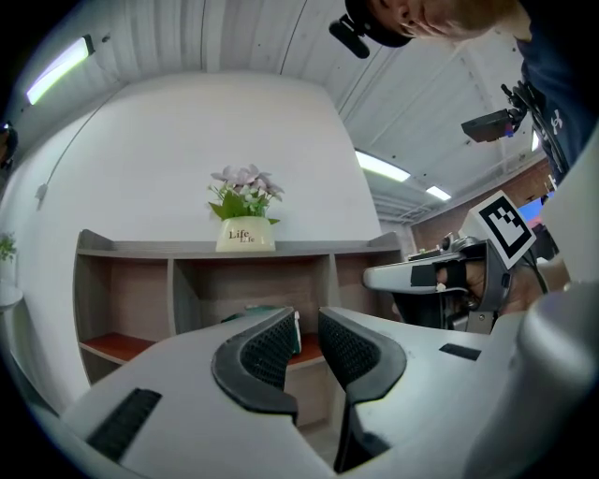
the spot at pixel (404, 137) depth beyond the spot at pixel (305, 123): 39.7 inches
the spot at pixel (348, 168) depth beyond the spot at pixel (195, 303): 14.5 inches
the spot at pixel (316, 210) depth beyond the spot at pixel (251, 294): 6.0 inches
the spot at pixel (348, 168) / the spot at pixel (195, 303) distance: 30.3 inches
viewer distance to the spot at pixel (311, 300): 14.7 inches
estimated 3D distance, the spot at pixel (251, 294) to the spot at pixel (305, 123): 33.3 inches
